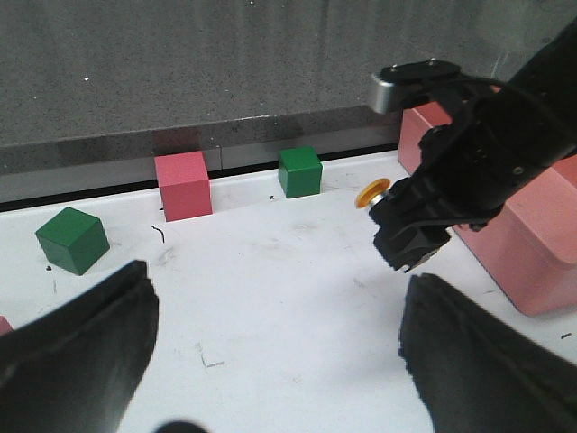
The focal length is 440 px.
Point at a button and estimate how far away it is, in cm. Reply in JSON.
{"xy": [371, 192], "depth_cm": 37.0}
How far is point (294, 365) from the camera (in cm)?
42.5
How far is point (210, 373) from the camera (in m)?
0.42
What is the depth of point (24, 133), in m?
0.53
